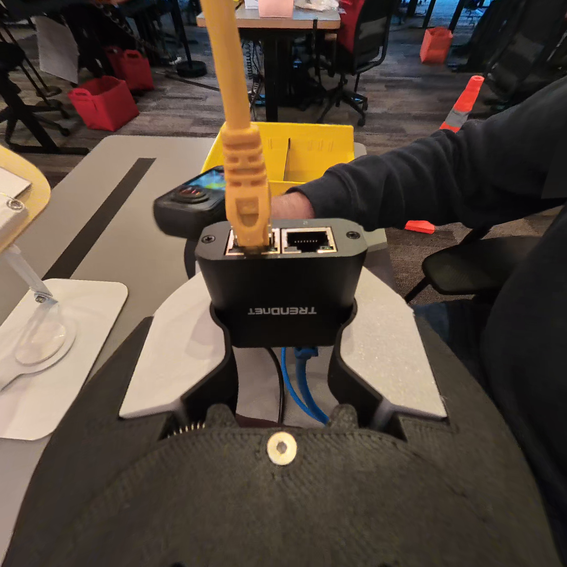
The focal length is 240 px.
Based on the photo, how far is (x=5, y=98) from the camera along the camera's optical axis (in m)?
1.648

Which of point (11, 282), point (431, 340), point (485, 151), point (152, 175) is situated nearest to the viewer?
point (431, 340)

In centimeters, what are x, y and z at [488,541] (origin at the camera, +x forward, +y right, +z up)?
(3.8, 3.3, -4.1)

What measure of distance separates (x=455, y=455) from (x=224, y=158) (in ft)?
0.293

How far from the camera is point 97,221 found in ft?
1.636

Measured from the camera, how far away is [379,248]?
455 millimetres

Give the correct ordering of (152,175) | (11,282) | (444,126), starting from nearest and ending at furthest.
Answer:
(11,282) < (152,175) < (444,126)

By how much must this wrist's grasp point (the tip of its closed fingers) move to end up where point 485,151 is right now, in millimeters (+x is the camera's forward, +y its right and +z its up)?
(145, 245, 150)

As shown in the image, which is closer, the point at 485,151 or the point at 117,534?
the point at 117,534

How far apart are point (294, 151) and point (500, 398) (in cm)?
56.9

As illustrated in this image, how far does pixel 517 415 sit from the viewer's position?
25.9cm

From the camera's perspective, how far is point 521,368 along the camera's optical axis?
0.263 meters

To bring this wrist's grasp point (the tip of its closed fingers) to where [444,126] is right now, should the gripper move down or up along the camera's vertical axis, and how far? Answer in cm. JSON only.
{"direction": "up", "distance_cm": 72.2}

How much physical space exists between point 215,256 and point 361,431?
0.199 ft

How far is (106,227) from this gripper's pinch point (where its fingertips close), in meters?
0.511

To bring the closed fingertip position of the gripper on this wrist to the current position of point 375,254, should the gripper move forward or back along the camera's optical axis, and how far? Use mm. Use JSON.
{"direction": "forward", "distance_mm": 304}

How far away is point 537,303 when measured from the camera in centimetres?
26.1

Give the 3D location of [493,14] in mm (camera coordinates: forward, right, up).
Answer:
(2848, 2512, 3216)

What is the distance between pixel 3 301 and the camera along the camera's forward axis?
392mm

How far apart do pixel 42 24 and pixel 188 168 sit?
3274 mm

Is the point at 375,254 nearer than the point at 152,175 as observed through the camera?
Yes

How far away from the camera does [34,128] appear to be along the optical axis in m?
1.804

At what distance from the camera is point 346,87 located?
9.089 feet

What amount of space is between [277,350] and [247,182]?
1.012 feet

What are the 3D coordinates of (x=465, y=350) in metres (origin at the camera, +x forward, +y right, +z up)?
(0.344, 0.263, -0.098)

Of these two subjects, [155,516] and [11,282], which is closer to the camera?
[155,516]

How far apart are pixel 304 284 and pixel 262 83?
3.510m
